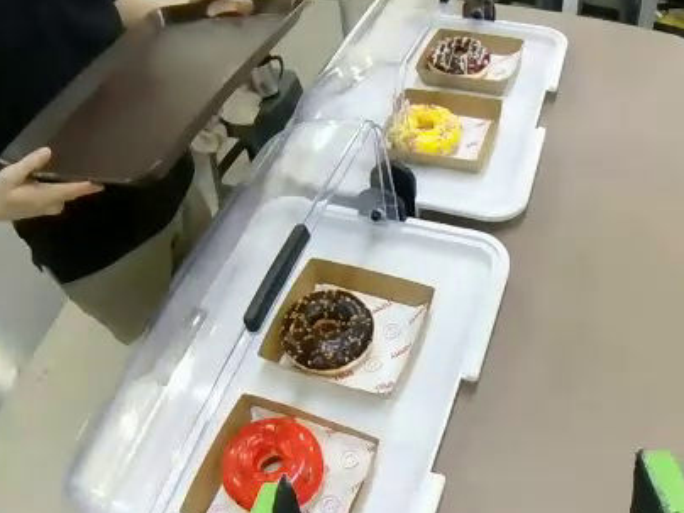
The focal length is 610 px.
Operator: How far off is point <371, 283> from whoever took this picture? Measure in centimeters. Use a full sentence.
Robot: Point <371, 283> lies at roughly 64.0 cm from the camera.
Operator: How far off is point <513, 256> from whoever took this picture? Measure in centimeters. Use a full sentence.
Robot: Point <513, 256> lies at roughly 66.6 cm from the camera.
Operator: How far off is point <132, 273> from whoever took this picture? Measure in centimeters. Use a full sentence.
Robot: Point <132, 273> lies at roughly 98.0 cm from the camera.
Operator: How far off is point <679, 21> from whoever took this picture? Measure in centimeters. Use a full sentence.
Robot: Point <679, 21> lies at roughly 239.6 cm from the camera.
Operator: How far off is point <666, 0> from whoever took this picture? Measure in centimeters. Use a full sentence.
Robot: Point <666, 0> lies at roughly 250.1 cm from the camera.
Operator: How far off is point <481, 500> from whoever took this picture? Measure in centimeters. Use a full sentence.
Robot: Point <481, 500> lies at roughly 49.8 cm from the camera.
